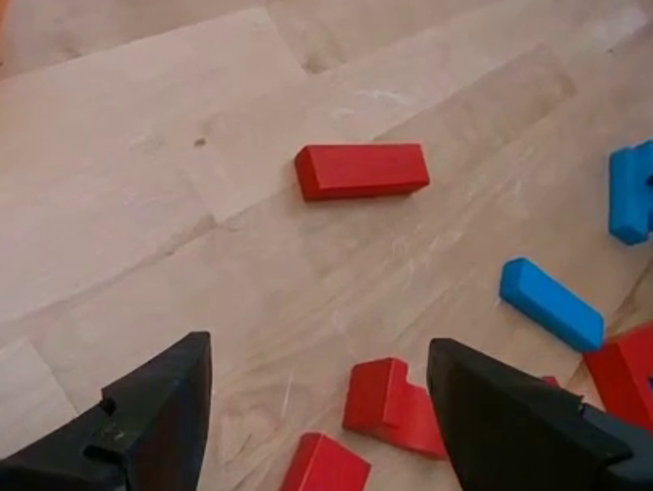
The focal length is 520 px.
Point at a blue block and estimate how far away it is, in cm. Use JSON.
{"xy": [538, 295], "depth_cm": 30.7}
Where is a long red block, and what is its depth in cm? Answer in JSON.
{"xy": [388, 411], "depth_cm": 22.4}
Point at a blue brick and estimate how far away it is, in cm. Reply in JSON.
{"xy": [637, 202], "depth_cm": 38.8}
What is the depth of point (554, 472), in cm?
6.8
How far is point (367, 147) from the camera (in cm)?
27.4
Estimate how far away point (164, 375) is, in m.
0.084
